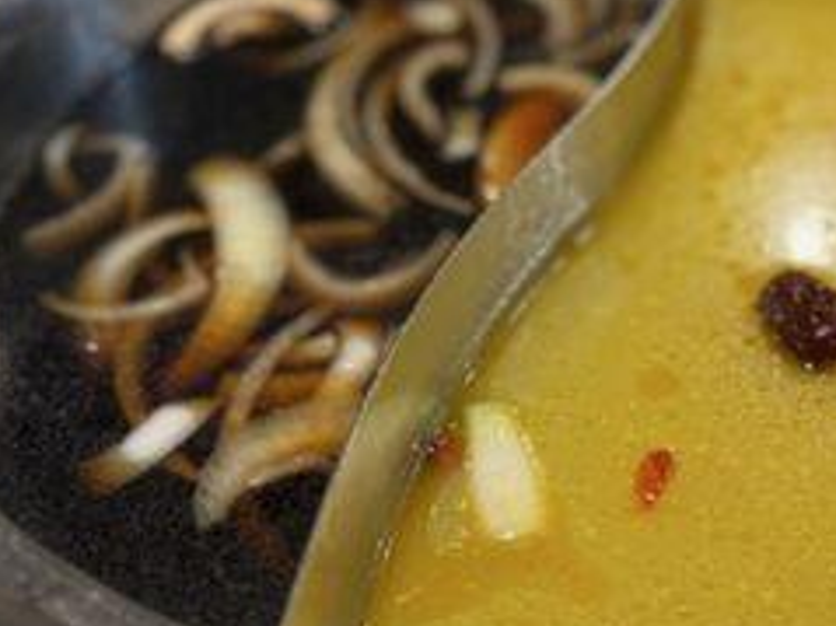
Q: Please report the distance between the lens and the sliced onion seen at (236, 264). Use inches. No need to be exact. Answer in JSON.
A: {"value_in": 22}
